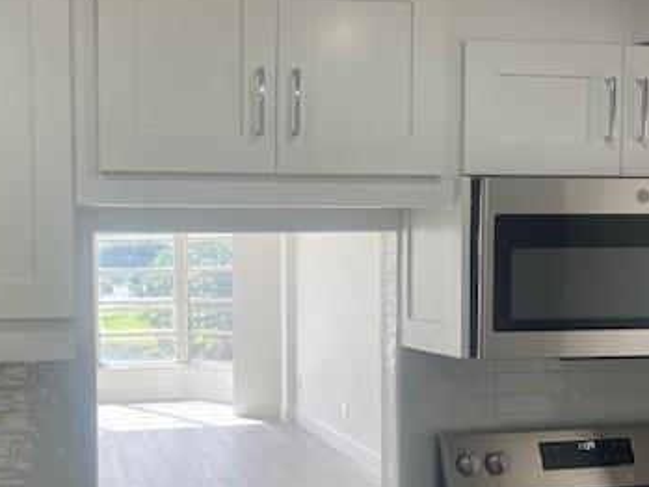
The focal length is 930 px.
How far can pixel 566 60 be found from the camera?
6.97ft

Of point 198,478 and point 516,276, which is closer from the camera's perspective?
point 516,276

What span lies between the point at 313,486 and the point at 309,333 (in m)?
2.28

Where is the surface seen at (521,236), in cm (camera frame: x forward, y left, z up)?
(199, -40, 1)

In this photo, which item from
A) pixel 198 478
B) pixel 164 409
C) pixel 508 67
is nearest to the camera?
pixel 508 67

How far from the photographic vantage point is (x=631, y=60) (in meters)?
2.17

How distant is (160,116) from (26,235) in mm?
355

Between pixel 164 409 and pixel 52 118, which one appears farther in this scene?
pixel 164 409

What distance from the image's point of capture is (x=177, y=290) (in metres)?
6.72

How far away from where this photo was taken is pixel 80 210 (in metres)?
2.05

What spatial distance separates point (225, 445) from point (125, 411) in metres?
1.35

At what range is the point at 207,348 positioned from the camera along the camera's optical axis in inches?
261

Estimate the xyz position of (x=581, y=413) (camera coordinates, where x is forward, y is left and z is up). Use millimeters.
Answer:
(2416, -648, -435)

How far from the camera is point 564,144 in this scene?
2.11 metres

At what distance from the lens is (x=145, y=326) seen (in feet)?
22.2

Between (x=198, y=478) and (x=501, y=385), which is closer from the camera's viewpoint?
(x=501, y=385)

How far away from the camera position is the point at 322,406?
4.45 metres

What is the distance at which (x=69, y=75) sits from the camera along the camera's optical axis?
1795mm

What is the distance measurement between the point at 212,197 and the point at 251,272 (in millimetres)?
3497

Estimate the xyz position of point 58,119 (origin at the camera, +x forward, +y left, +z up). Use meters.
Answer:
(1.78, 0.52, 0.24)

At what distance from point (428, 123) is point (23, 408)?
43.1 inches

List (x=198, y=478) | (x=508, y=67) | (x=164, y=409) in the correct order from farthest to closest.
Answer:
(x=164, y=409), (x=198, y=478), (x=508, y=67)

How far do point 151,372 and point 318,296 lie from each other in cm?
214
